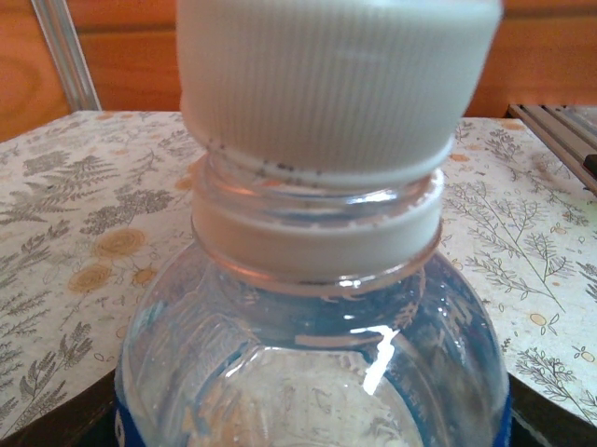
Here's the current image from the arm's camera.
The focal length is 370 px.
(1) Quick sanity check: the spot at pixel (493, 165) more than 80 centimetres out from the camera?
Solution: No.
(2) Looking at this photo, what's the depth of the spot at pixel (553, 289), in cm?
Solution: Around 22.4 centimetres.
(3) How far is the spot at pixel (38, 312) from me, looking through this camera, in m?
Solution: Around 0.224 metres.
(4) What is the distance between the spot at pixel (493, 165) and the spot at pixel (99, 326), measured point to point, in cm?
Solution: Around 38.1 centimetres.
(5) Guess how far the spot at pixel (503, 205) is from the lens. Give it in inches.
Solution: Around 12.2 inches.
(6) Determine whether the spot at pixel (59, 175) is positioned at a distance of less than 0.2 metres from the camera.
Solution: No.
